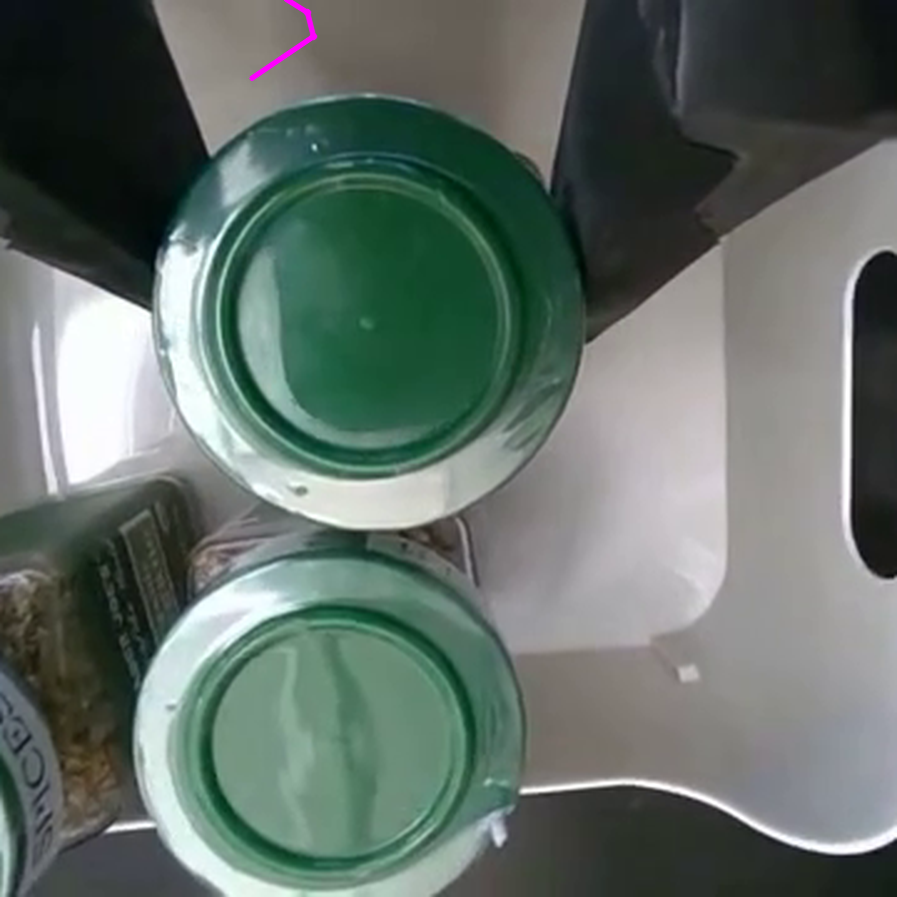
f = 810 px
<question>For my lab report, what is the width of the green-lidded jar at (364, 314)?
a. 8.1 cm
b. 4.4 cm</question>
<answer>b.</answer>
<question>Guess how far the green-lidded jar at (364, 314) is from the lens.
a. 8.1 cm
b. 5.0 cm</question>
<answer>a.</answer>
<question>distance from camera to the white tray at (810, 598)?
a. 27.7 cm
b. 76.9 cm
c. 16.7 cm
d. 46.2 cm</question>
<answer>c.</answer>
